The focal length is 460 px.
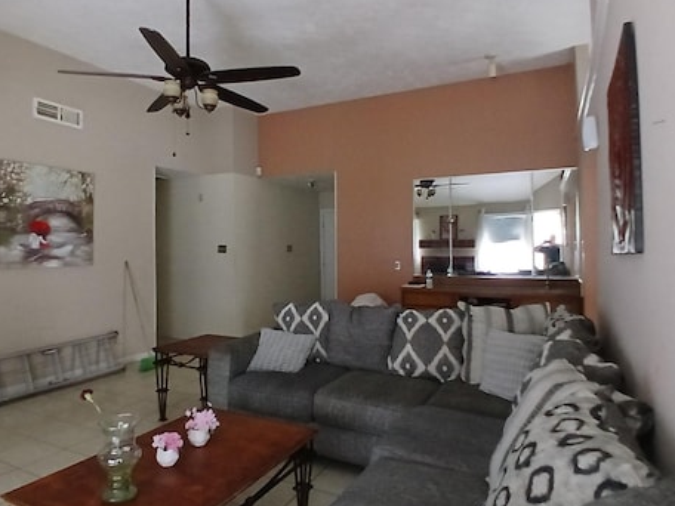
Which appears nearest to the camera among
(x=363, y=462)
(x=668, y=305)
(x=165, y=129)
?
(x=668, y=305)

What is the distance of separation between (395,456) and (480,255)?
362cm

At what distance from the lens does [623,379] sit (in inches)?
69.0

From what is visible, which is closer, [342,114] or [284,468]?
[284,468]

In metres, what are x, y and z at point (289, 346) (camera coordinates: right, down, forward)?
(-0.34, 0.65, 3.20)

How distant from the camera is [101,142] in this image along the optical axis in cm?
460

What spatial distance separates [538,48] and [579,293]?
7.74ft

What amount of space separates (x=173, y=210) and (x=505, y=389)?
4.98m

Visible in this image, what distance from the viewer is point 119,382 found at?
172 inches

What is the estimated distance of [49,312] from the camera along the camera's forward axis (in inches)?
164

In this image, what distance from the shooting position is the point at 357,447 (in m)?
2.65

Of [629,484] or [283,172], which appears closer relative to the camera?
[629,484]

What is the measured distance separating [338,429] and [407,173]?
3.53m

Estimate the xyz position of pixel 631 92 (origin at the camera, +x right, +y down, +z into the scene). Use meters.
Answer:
(0.82, -0.45, 1.32)

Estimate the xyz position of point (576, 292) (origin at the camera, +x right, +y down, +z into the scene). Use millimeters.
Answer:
(2281, 364, 4602)

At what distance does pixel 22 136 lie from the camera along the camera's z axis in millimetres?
3889

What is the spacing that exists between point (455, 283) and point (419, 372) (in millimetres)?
2332

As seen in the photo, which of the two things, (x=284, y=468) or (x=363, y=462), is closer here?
(x=284, y=468)

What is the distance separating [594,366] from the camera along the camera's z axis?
1674 mm

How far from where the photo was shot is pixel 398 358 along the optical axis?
3.07 meters

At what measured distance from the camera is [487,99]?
5091 millimetres

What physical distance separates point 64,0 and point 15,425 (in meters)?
3.18

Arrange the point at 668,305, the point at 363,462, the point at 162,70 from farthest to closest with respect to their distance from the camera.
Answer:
the point at 162,70
the point at 363,462
the point at 668,305
